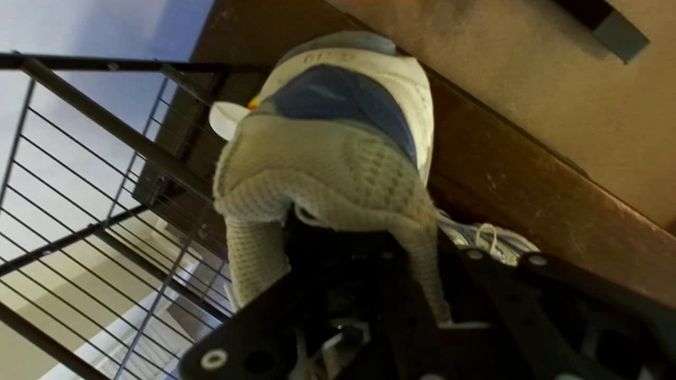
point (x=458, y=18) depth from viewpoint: 123 centimeters
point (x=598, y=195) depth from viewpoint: 56 centimeters
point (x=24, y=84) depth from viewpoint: 71 centimeters
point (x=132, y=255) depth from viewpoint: 61 centimeters
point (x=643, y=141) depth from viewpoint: 119 centimeters
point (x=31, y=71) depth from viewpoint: 32 centimeters
